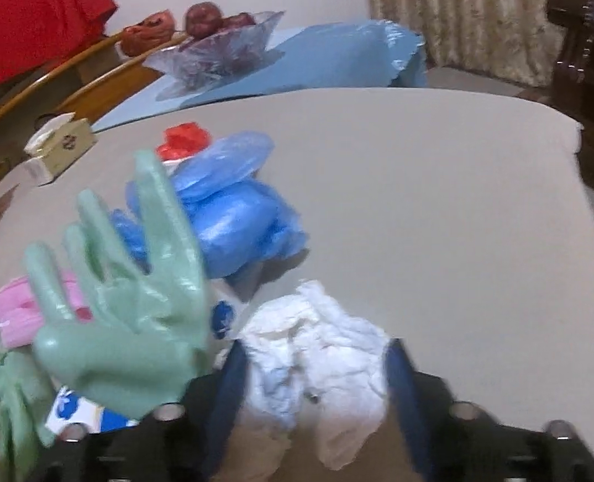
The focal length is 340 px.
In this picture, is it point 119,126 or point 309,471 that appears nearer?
point 309,471

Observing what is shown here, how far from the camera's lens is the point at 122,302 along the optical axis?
107mm

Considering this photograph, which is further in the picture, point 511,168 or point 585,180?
point 585,180

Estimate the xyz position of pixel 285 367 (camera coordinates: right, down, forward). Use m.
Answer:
(-0.004, 0.043, 0.110)

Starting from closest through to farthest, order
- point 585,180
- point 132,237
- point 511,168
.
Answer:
point 132,237 < point 511,168 < point 585,180

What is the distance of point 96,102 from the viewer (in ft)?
3.350

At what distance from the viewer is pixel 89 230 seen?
5.22 inches

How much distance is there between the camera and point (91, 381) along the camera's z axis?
0.085 metres

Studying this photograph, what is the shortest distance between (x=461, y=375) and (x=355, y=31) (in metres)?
0.741

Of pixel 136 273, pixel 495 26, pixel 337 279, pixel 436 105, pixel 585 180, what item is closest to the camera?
pixel 136 273

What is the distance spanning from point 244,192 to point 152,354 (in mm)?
82

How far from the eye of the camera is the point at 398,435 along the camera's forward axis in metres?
0.106

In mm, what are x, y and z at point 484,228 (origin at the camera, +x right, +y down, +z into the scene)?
(103, -8, 167)

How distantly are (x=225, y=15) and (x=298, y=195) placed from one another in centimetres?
174.8

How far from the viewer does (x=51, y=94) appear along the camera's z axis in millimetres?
1127

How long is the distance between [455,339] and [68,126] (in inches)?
24.67

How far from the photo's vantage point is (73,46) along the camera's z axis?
854 millimetres

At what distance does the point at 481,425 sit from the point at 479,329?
0.073m

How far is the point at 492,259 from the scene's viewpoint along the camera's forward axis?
0.151 meters

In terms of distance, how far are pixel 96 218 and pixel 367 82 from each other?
536 millimetres

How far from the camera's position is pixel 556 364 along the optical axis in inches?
4.07

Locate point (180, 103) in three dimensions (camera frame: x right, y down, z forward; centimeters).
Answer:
(-18.9, -22.2, 49.4)

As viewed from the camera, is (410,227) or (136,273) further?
(410,227)
